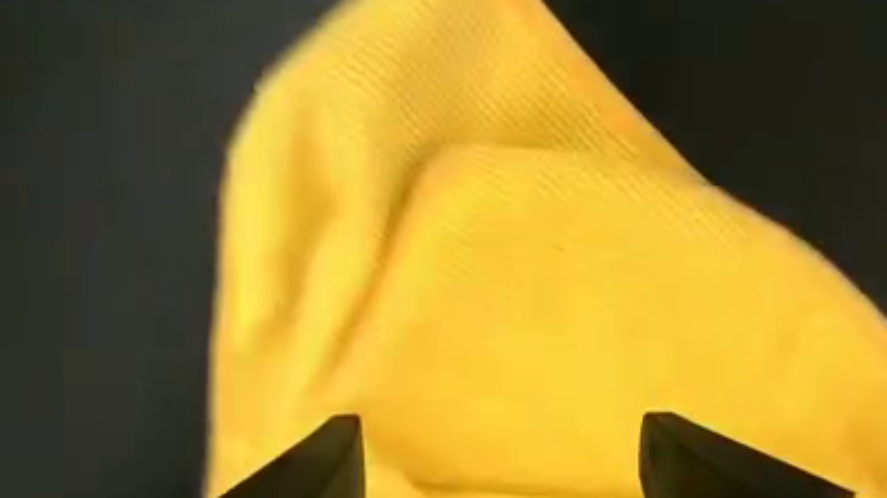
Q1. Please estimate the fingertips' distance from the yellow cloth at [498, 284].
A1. 7.5 cm

